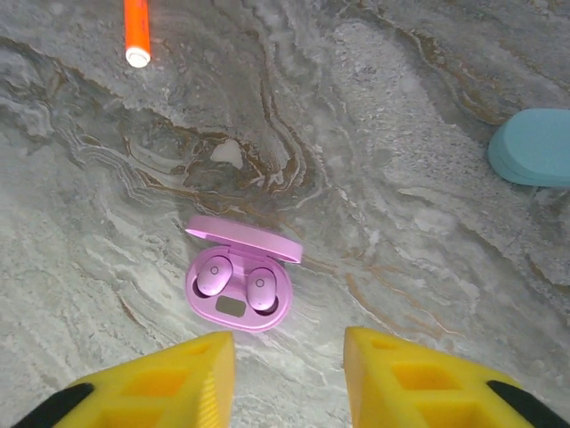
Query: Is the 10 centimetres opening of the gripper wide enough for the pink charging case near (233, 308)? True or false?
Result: true
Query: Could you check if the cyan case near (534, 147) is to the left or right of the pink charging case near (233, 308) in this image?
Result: right
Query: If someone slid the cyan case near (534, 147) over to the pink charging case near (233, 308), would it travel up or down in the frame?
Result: down
